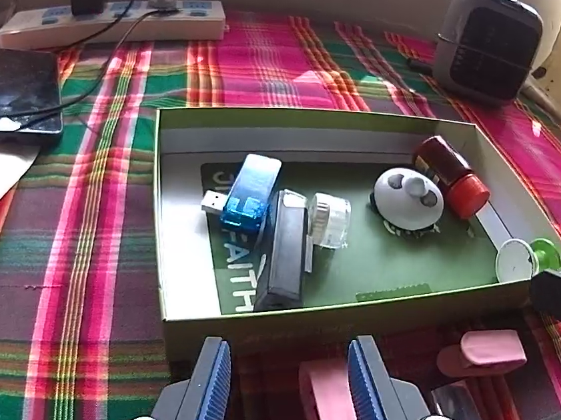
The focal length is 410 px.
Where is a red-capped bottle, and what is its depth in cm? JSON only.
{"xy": [451, 177], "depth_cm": 25.4}
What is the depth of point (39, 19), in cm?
34.4
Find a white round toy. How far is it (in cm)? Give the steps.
Position in the image: (407, 197)
Endpoints: (373, 184), (440, 218)
Size in pixels = sqrt((440 - 373)**2 + (218 - 184)**2) = 75 px
True size ~ 4.7 cm
Distance = focal length * true size / size in pixels = 410 * 4.7 / 75 = 25.7 cm
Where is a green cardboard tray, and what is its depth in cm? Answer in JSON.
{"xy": [354, 317], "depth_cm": 16.8}
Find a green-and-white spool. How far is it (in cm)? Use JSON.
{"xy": [527, 257], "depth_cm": 21.0}
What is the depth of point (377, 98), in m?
0.37
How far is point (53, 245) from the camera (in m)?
0.20
